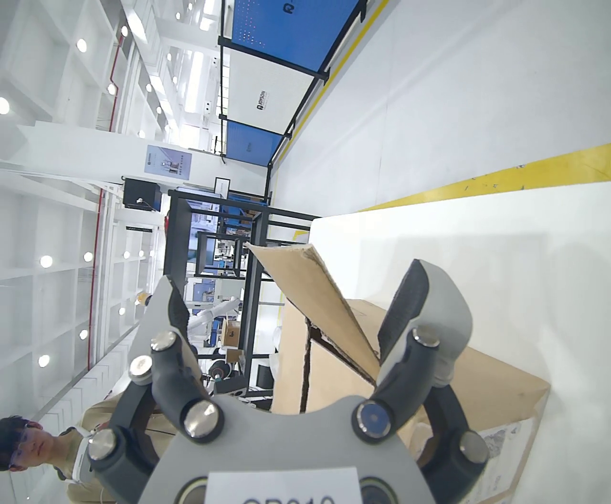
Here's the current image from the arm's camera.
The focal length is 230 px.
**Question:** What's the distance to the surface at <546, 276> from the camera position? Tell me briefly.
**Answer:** I'd say 7.6in.

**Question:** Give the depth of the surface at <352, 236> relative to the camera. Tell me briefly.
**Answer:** It's roughly 21.7in from the lens.

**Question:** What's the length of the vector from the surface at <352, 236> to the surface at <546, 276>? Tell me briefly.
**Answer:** They're about 14.8in apart.

